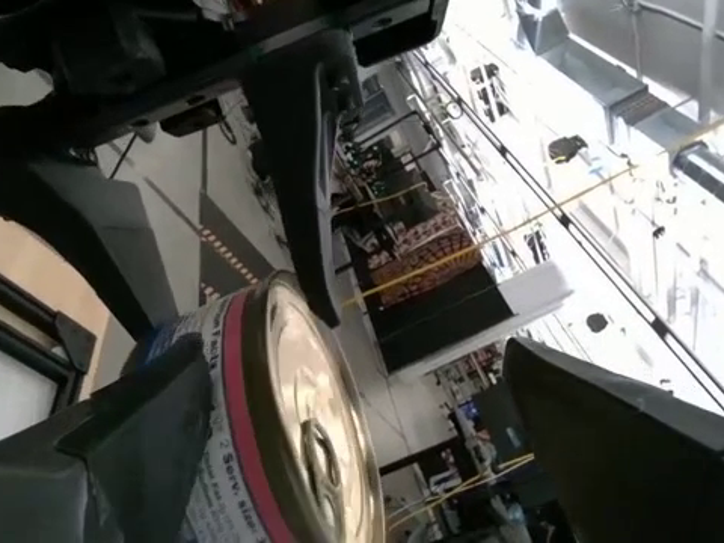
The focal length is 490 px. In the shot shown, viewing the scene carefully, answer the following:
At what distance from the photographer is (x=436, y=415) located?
17.371 feet

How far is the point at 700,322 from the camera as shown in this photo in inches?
132.42

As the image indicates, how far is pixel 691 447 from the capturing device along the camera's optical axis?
6.4 centimetres

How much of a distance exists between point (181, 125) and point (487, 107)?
4.738 metres

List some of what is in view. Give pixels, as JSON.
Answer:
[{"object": "silver pull-tab lid", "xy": [309, 423]}]

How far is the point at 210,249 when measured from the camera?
344.9cm

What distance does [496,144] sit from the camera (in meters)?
4.379

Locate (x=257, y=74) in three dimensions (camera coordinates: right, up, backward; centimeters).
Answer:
(-2.8, 5.3, -12.9)

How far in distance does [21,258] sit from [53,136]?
1.794ft

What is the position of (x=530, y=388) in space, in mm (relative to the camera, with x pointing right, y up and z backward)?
(33, -23, -100)

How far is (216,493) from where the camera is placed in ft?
0.315

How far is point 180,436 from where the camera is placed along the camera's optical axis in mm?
81

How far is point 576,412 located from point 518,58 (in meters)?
4.599

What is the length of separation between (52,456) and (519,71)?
4.652m

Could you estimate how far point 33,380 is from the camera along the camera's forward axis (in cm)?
51.7

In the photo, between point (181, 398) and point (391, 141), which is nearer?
point (181, 398)

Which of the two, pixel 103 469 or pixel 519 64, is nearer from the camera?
pixel 103 469

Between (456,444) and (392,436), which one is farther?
(392,436)
